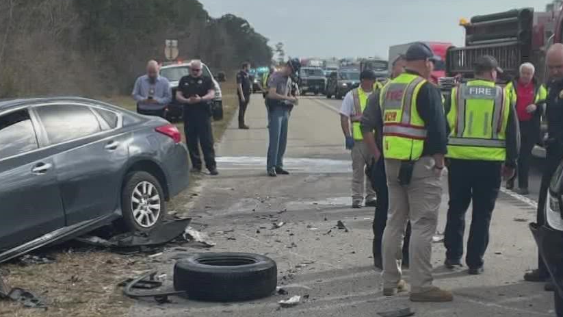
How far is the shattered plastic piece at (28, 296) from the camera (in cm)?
778.1
